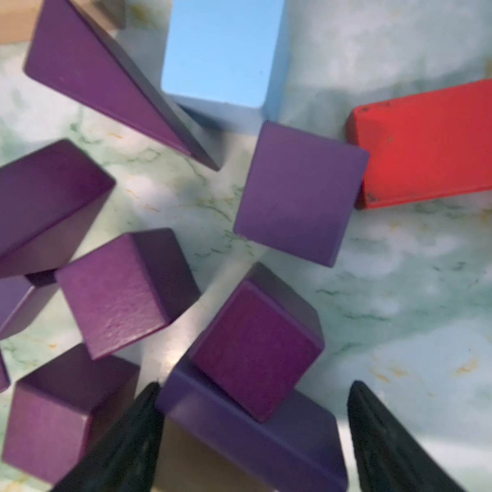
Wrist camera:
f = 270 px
> If the red block near (x=470, y=136) were nudged slightly to the right from the camera's view, would the red block near (x=470, y=136) and the light-blue block near (x=223, y=51) end up further apart or closer together?
further apart
> Which word wrongly describes where the red block near (x=470, y=136) is relative to the light-blue block near (x=223, y=51), right or left?
left
> Reading the image line by line, starting at the top like a page of text, which of the purple cube near (x=256, y=349) or the purple bar comes earlier?
the purple cube
